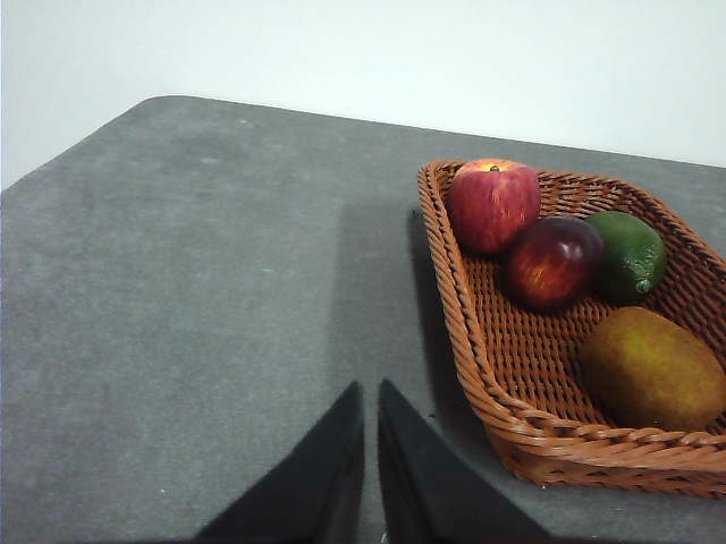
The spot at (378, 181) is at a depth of 52.6 cm.
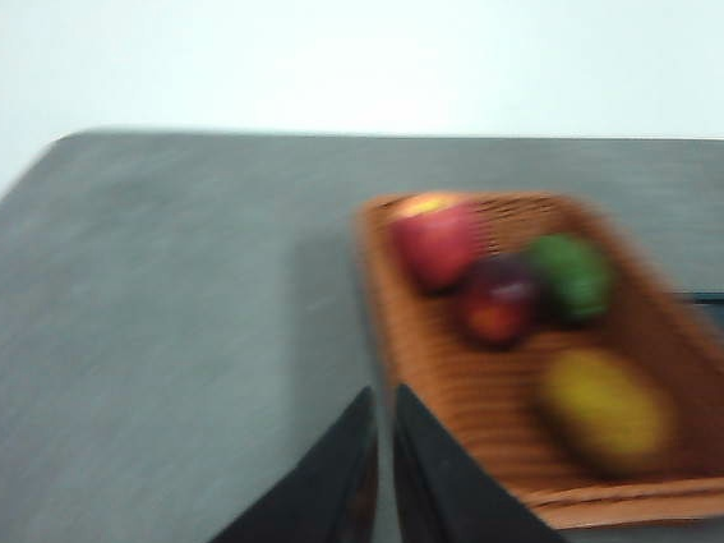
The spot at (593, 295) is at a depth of 38.5 cm.
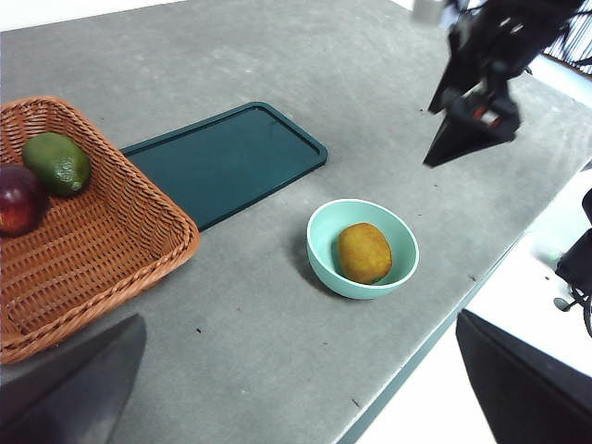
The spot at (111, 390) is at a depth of 10.4 cm.
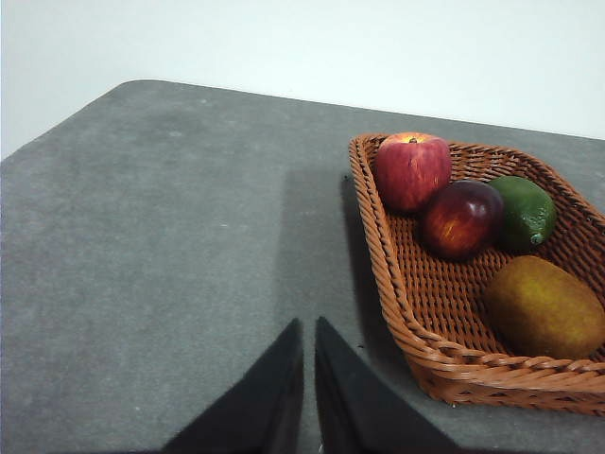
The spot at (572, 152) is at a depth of 65.3 cm.
